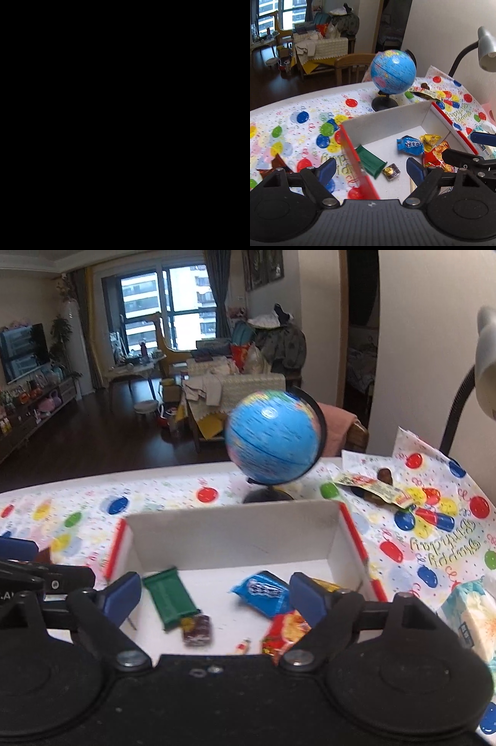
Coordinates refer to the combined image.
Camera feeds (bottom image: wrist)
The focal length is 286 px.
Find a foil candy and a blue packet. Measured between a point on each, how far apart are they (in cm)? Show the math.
Foil candy: pixel (198, 629), depth ≈ 30.7 cm
Blue packet: pixel (261, 591), depth ≈ 32.4 cm
Difference across the image ≈ 8.5 cm
Depth difference = 32.4 - 30.7 = 1.7 cm
Distance = √(difference across the image² + depth difference²) = √(8.5² + 1.7²) = 8.7 cm
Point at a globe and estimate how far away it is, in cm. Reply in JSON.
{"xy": [272, 441], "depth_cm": 35.3}
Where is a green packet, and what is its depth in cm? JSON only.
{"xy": [169, 597], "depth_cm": 36.1}
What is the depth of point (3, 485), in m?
2.137
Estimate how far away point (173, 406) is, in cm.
280.8
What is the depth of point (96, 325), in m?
3.729
